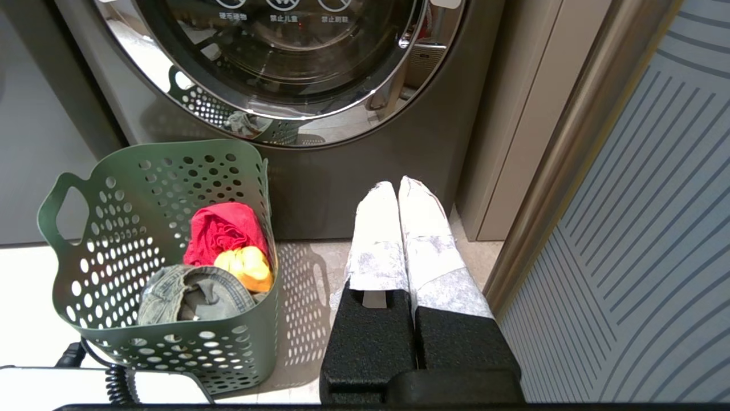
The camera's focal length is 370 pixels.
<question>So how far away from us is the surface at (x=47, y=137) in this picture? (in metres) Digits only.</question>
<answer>0.667</answer>
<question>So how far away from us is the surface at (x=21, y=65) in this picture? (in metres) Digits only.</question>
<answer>0.580</answer>
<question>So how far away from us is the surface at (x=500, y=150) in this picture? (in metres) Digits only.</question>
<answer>0.705</answer>
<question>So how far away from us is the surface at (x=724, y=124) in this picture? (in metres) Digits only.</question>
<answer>0.215</answer>
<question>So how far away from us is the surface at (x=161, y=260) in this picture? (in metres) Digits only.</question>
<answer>0.745</answer>
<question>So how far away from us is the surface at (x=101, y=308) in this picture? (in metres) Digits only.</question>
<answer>0.524</answer>
